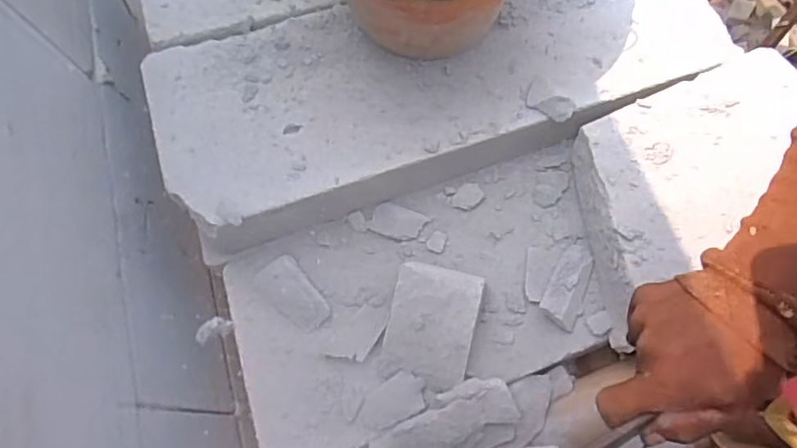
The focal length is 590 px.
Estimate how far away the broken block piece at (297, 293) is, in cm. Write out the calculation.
Opposite edges: (266, 264), (318, 329)
True span: about 7.6 cm
Span in the image = sqrt((318 - 266)^2 + (329 - 264)^2) = 83 px
Depth = focal length * true span / span in the image = 590 * 7.6 / 83 = 54.0 cm
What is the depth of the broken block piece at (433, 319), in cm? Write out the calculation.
Opposite edges: (456, 271), (428, 390)
True span: about 10.8 cm
Span in the image = sqrt((456 - 428)^2 + (390 - 271)^2) = 122 px
Depth = focal length * true span / span in the image = 590 * 10.8 / 122 = 52.2 cm
